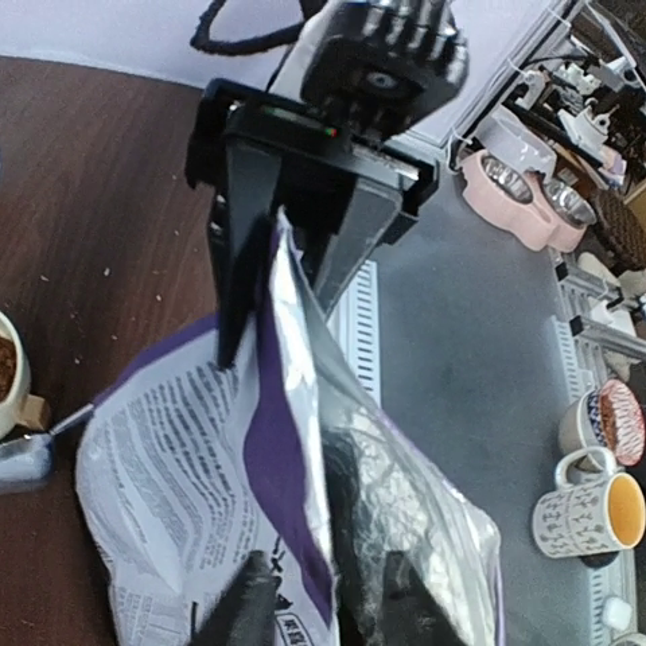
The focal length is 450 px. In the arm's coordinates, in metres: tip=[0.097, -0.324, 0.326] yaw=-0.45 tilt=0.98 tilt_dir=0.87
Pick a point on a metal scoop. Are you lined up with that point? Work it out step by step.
Metal scoop: pixel (11, 467)
Spot straight below the gripper: (202, 564)
Offset right in the image ~ -0.170 m
Offset up in the image ~ 0.051 m
Image right, in the arm's axes = (cos(yaw), sin(yaw)) = (cos(-0.45), sin(-0.45)) = (0.900, -0.435)
Image up, in the arm's axes = (-sin(yaw), cos(yaw)) = (0.435, 0.900)
Move = offset right * image right + offset up * image up = -0.170 * (0.900, -0.435) + 0.051 * (0.435, 0.900) = (-0.131, 0.120) m
New position = tip + move = (0.097, -0.324) + (-0.131, 0.120) = (-0.034, -0.204) m
Distance to move = sqrt((-0.131)**2 + 0.120**2) = 0.178 m
Lined up (within 0.02 m)? 0.178 >= 0.02, so no
